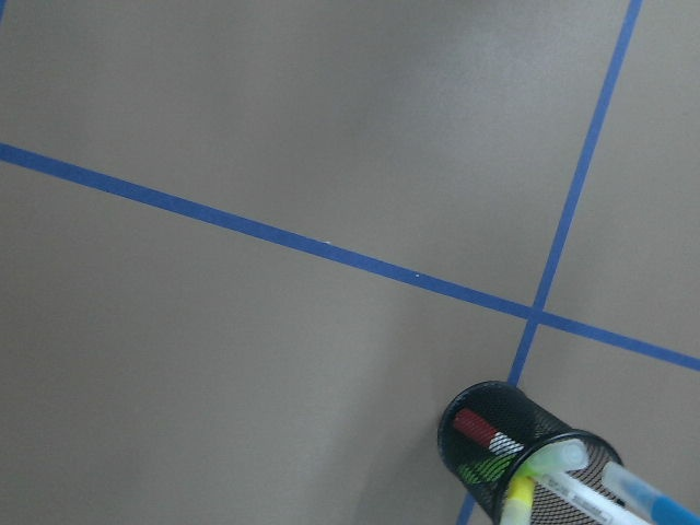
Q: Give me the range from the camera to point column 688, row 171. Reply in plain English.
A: The distance between the lens and point column 688, row 171 is 406 millimetres.
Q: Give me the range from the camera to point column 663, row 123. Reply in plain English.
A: The distance between the lens and point column 663, row 123 is 396 millimetres.
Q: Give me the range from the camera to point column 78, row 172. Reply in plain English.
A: The distance between the lens and point column 78, row 172 is 308 millimetres.
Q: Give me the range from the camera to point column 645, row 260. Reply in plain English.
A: The distance between the lens and point column 645, row 260 is 408 millimetres.
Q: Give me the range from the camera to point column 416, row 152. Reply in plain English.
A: The distance between the lens and point column 416, row 152 is 354 millimetres.
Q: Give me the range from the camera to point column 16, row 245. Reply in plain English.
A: The distance between the lens and point column 16, row 245 is 305 millimetres.
